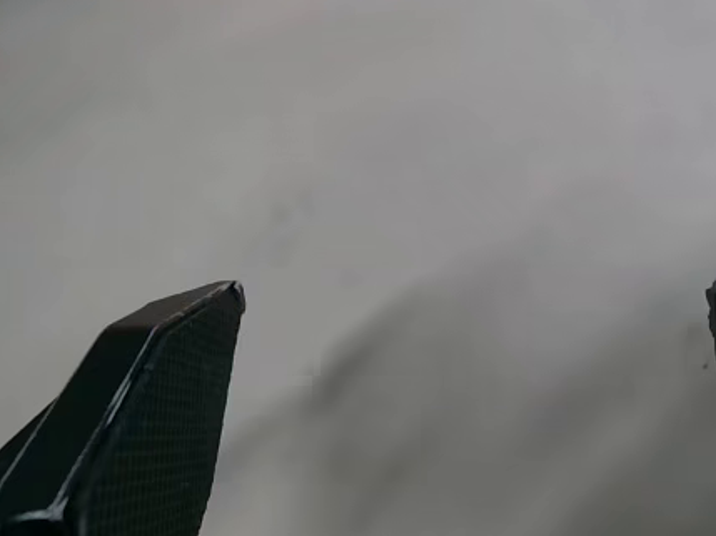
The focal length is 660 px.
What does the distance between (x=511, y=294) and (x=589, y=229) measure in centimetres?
2.3

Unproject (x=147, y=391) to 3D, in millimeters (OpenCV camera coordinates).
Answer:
(-22, 13, 70)

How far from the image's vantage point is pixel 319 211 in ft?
0.531

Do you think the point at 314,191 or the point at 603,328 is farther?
the point at 314,191

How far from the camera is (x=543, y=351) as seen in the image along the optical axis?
0.124 metres

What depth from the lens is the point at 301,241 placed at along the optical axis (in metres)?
0.157

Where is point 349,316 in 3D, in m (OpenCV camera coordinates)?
(-0.002, 0.010, 0.141)

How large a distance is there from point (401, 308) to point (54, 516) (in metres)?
0.089

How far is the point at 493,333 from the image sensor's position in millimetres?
130

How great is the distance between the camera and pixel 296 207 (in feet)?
0.541

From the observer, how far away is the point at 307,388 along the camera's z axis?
13.2cm

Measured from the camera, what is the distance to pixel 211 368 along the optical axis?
0.090 meters

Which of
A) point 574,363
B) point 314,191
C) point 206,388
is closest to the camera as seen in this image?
point 206,388

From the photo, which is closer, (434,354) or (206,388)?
(206,388)

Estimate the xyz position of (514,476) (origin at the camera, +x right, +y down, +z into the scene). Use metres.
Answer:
(0.027, 0.036, 0.112)

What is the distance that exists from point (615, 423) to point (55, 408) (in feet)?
0.281

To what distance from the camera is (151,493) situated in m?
0.070

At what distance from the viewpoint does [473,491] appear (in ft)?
0.370

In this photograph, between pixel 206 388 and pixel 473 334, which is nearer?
pixel 206 388

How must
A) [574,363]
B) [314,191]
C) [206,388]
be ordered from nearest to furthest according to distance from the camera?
[206,388] → [574,363] → [314,191]

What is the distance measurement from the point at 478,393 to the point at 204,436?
0.056m

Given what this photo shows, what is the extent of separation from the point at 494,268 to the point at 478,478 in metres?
0.045

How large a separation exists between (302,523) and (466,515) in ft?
0.091
